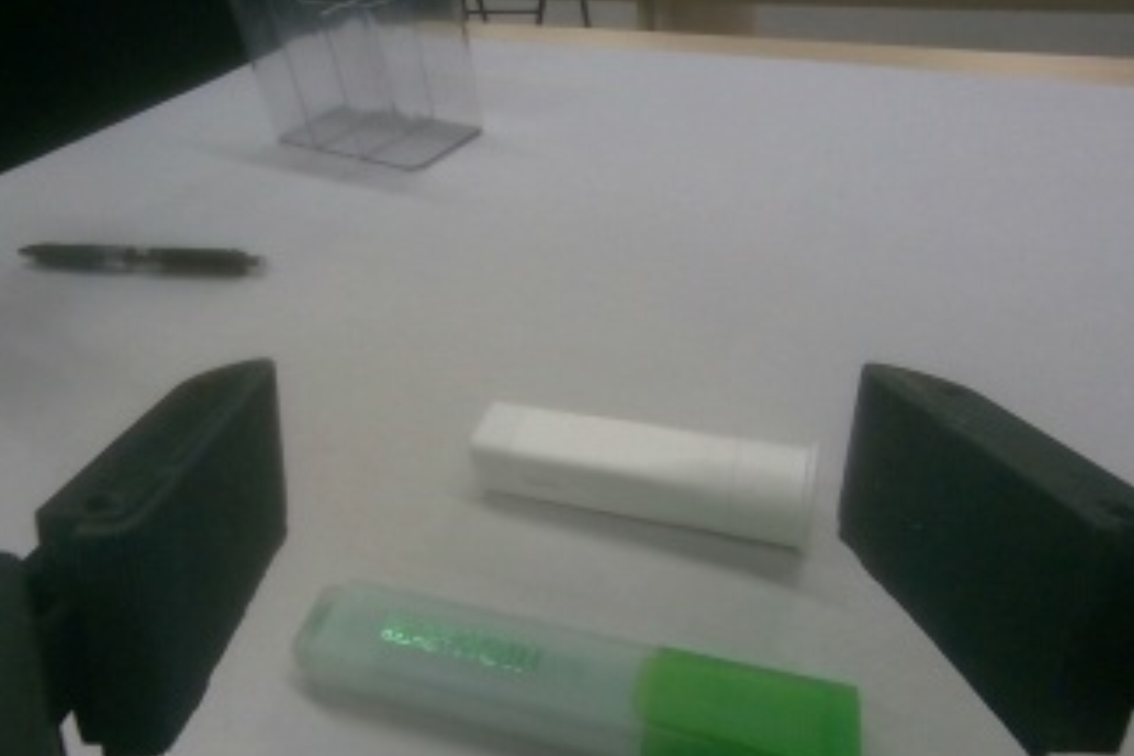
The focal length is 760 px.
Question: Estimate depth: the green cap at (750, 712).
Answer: 14.6 cm

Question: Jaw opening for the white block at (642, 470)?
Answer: 2.4 cm

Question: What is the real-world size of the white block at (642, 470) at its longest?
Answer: 8.8 cm

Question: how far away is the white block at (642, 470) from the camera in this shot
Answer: 19.3 cm

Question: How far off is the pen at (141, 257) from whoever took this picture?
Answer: 36.5 cm

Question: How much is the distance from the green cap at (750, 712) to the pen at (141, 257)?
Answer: 33.0 cm

